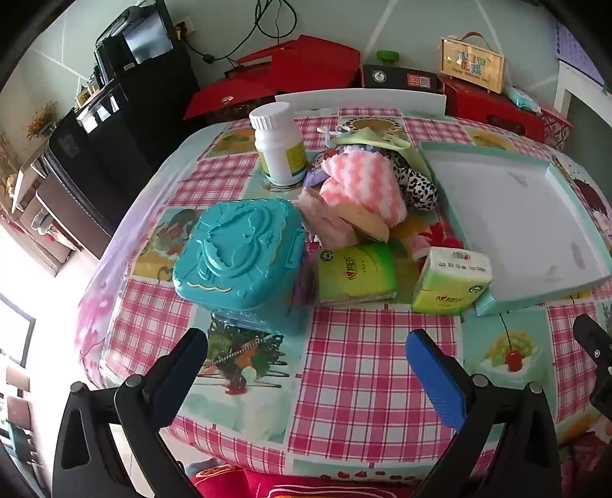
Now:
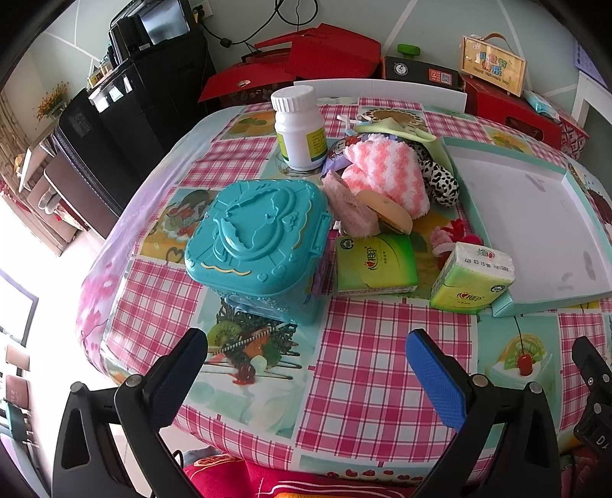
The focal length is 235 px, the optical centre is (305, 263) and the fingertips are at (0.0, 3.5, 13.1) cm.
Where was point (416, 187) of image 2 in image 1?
[392, 196]
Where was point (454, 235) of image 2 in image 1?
[432, 239]
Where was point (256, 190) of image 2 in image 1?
[235, 211]
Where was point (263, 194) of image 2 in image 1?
[241, 214]
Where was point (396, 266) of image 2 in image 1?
[375, 274]
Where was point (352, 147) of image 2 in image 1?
[328, 160]
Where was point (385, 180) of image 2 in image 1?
[361, 192]
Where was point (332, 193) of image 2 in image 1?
[306, 209]
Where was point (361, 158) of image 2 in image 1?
[337, 171]
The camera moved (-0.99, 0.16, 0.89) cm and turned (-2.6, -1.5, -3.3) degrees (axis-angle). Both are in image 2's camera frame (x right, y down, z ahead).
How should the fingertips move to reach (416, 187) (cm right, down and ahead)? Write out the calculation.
In image 1: (392, 196)
Lens distortion: too large to triangulate
Depth ≈ 17.4 cm
Right of the camera ≈ 9.4 cm
Down from the camera ≈ -6.4 cm
Offset = (right, down, depth) − fingertips = (9.4, -6.4, 17.4) − (0.0, 3.5, 13.1) = (9.4, -9.9, 4.3) cm
Is that point where the fingertips would close? no
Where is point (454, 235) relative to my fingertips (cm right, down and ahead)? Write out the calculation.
In image 1: (432, 239)
Lens distortion: too large to triangulate
Depth ≈ 17.5 cm
Right of the camera ≈ 13.1 cm
Down from the camera ≈ -2.4 cm
Offset = (right, down, depth) − fingertips = (13.1, -2.4, 17.5) − (0.0, 3.5, 13.1) = (13.1, -5.9, 4.4) cm
Is that point where the fingertips would close? no
